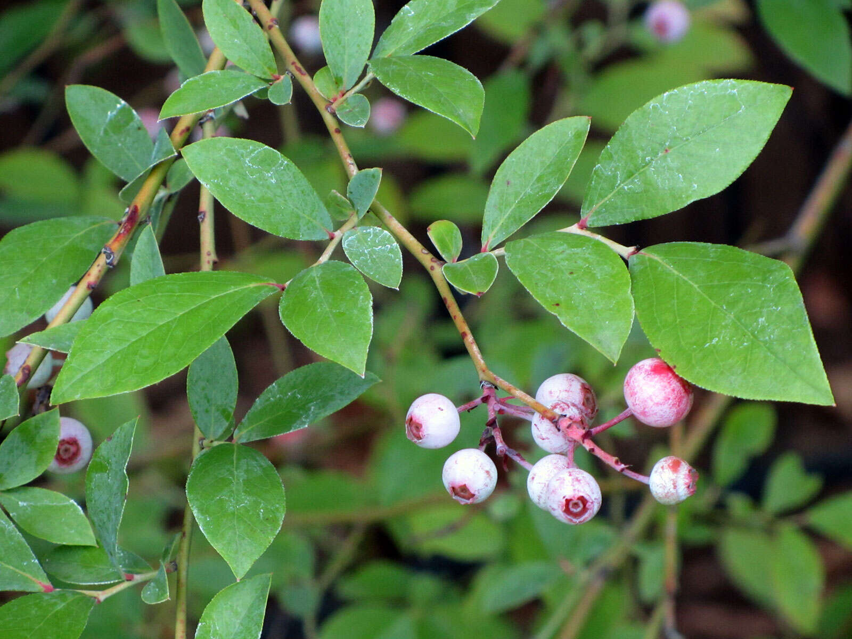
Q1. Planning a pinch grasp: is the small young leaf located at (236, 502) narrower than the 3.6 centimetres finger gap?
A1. yes

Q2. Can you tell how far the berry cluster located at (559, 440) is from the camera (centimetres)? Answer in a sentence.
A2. The berry cluster located at (559, 440) has a depth from the camera of 19.5 centimetres.

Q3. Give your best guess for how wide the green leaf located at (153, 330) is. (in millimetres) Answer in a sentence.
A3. Side to side, the width of the green leaf located at (153, 330) is about 15 millimetres.

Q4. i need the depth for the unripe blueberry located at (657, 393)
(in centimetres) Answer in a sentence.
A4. The distance from the camera to the unripe blueberry located at (657, 393) is 19.5 centimetres.

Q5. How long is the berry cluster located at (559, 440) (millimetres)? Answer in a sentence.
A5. The longest visible dimension of the berry cluster located at (559, 440) is 45 millimetres.

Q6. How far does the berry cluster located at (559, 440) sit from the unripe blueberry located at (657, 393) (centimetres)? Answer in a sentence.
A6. As the crow flies, the unripe blueberry located at (657, 393) to the berry cluster located at (559, 440) is 1.8 centimetres.

